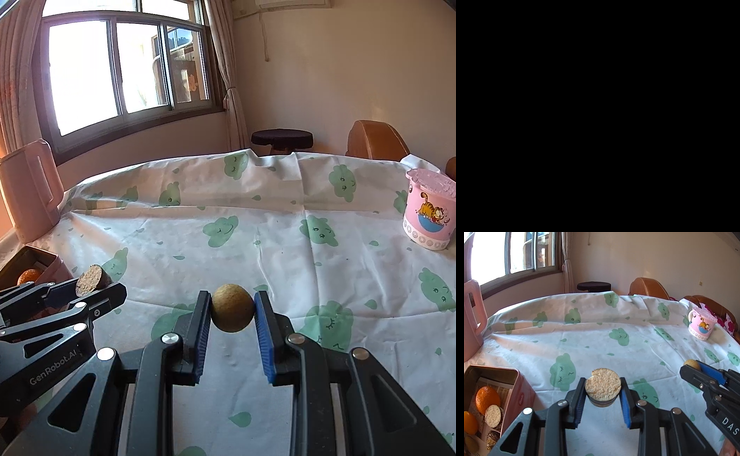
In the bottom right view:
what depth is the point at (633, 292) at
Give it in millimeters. I'd say 1616 mm.
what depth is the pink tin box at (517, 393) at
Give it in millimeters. I'd say 98 mm.
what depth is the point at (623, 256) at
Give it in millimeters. I'd say 1785 mm.
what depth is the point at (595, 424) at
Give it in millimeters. I'd say 114 mm.
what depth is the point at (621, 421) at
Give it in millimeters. I'd say 117 mm.
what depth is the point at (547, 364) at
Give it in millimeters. I'd say 183 mm.
